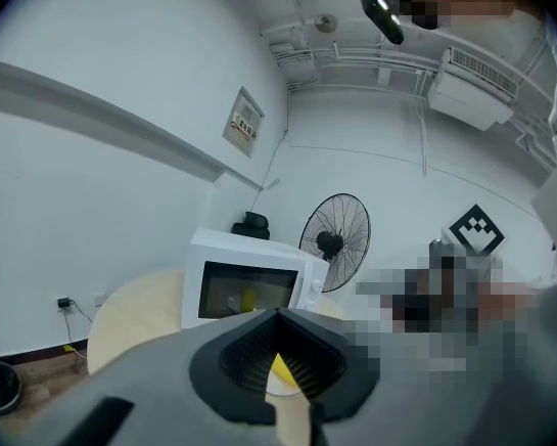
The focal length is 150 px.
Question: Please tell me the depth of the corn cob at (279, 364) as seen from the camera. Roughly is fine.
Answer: about 0.3 m

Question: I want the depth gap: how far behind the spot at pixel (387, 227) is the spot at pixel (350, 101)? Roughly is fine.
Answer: about 0.3 m

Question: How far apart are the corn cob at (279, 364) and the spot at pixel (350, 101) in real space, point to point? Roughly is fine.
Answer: about 2.6 m

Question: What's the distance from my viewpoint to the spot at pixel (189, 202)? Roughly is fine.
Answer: about 1.2 m

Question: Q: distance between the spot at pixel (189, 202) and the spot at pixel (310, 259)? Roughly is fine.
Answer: about 1.1 m

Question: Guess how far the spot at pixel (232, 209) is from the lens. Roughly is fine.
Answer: about 1.5 m

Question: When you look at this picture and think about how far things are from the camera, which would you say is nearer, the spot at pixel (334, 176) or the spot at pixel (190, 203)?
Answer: the spot at pixel (190, 203)

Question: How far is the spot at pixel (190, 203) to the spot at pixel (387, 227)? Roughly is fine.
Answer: about 1.8 m

